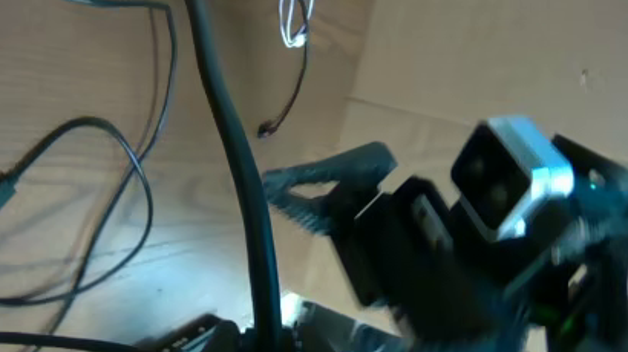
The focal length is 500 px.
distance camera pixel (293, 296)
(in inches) roughly 39.1 inches
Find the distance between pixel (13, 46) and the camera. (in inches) roughly 11.5 inches
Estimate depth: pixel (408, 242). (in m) roughly 0.271 meters
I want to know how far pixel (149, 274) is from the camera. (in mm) roughly 505 millimeters
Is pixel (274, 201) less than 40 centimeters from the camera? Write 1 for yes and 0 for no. 1
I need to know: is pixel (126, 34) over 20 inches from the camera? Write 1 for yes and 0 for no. 0
